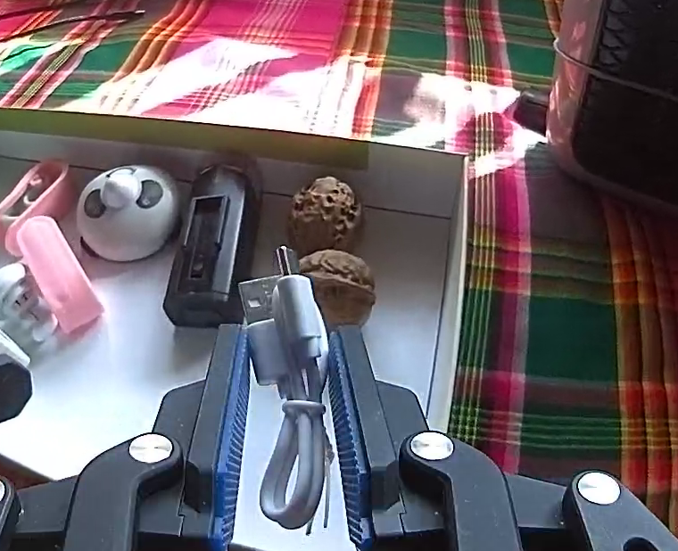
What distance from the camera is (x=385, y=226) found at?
0.719ft

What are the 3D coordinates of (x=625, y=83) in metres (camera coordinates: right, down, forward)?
(0.111, -0.069, 0.180)

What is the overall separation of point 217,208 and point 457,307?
0.308 ft

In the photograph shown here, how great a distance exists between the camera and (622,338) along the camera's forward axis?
189 mm

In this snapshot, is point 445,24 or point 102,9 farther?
point 102,9

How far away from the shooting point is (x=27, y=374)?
0.126m

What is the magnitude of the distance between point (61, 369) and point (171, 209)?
0.076 meters

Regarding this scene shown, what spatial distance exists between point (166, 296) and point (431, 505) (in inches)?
5.10

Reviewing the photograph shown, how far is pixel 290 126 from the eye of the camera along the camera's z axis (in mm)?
262

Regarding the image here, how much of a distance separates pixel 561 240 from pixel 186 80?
0.216m

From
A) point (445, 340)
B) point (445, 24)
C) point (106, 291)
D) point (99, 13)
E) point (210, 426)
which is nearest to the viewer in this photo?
point (210, 426)

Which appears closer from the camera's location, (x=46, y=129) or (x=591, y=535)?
(x=591, y=535)

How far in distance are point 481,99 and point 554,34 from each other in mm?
109

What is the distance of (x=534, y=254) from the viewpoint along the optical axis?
0.699ft

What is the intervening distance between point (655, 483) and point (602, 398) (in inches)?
1.48

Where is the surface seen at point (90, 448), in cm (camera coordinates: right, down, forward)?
(-8.1, 6.0, 16.4)

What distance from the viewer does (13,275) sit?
0.580ft

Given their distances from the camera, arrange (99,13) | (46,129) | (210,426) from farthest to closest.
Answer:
(99,13) > (46,129) > (210,426)

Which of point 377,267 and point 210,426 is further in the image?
point 377,267

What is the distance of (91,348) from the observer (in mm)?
187

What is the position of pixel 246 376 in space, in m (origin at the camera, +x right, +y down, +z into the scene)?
(-0.019, 0.021, 0.112)

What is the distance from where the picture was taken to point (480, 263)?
0.694ft

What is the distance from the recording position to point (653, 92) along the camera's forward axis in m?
0.176
